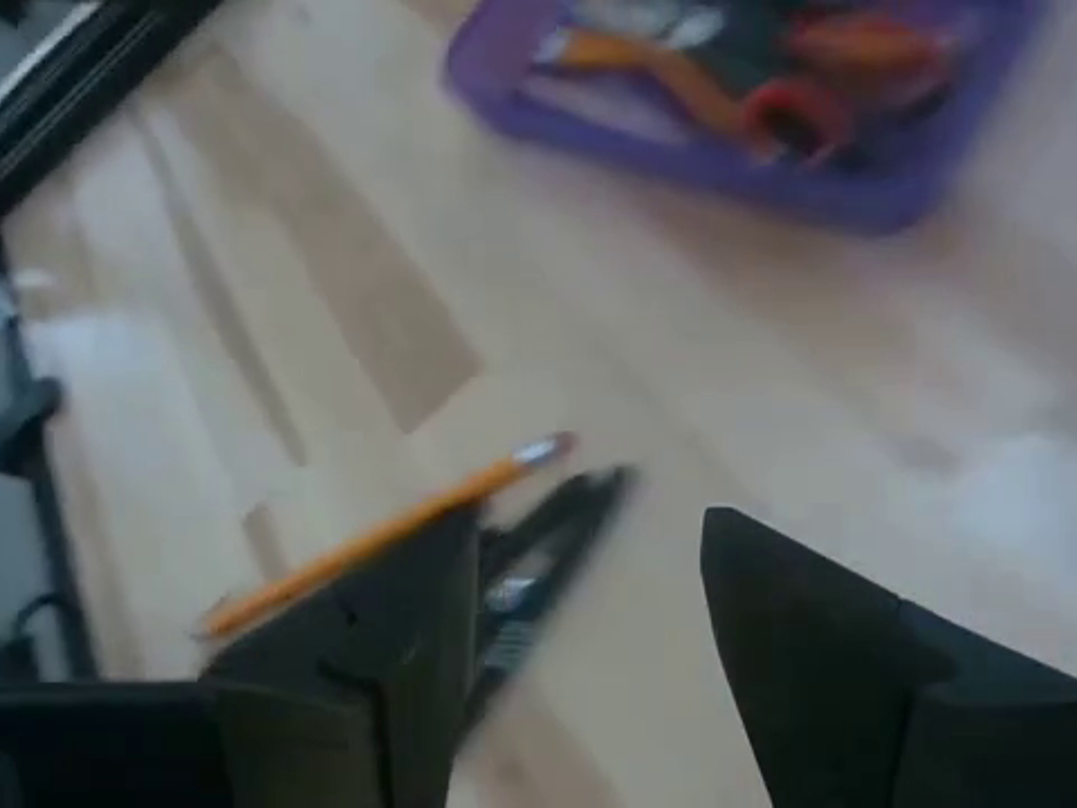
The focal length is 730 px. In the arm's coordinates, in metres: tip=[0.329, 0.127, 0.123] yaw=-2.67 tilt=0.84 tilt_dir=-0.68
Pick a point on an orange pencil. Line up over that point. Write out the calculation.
Orange pencil: pixel (537, 452)
Going straight down, the gripper lands at: (742, 624)
Gap right in the picture ~ -0.070 m
Gap up in the picture ~ 0.067 m
Picture right, in the arm's axes = (cos(yaw), sin(yaw)) = (cos(-2.67), sin(-2.67)) = (-0.891, -0.454)
Picture up, in the arm's axes = (-sin(yaw), cos(yaw)) = (0.454, -0.891)
Move = gap right * picture right + gap up * picture up = -0.070 * (-0.891, -0.454) + 0.067 * (0.454, -0.891) = (0.093, -0.028) m
Target = tip + move = (0.329, 0.127) + (0.093, -0.028) = (0.422, 0.099) m
Distance to move = sqrt(0.093**2 + (-0.028)**2) = 0.097 m
Lined up to begin with (within 0.02 m)? 0.097 >= 0.02, so no
